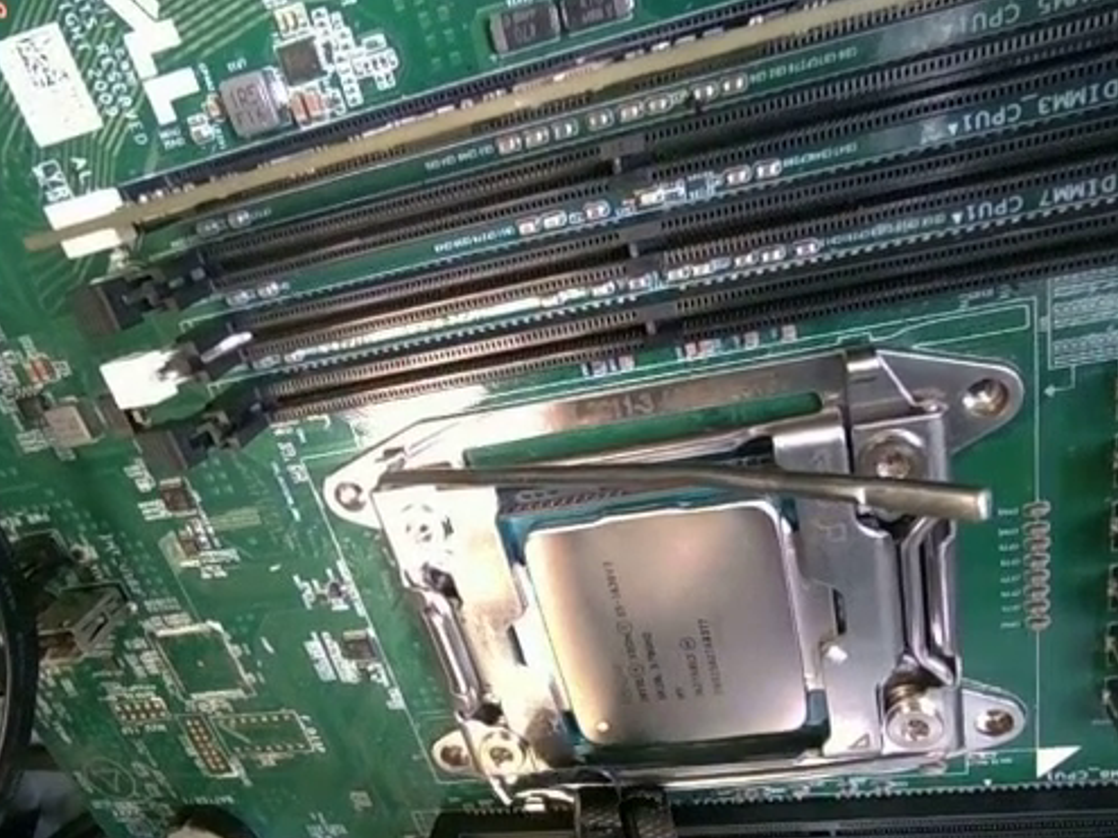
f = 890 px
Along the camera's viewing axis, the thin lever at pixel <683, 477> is 12.6 centimeters out.
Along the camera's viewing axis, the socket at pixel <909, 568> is 12.7 centimeters out.
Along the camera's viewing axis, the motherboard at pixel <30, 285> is 13.7 centimeters out.
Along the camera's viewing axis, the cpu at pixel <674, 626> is 13.6 centimeters out.
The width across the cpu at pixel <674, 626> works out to 4.2 centimeters.
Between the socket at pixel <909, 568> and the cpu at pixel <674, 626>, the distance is 3.5 centimeters.
